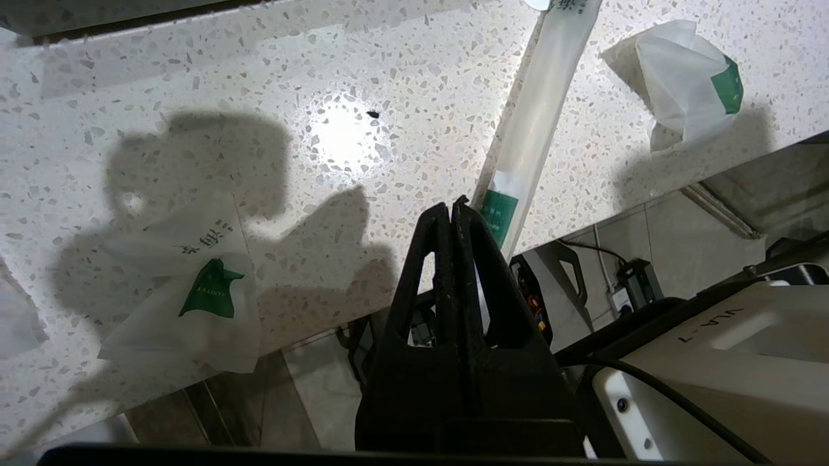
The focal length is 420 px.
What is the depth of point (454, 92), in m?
0.223
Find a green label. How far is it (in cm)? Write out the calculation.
Location: (208, 298)
Edges: (193, 285), (231, 302)
Size in the image = √((231 − 193)² + (302 − 285)²) = 42 px
Actual size ≈ 1.8 cm
Distance = focal length × actual size / size in the image = 420 × 1.8 / 42 = 18.0 cm
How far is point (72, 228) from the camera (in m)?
0.185
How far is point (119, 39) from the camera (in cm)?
17.7
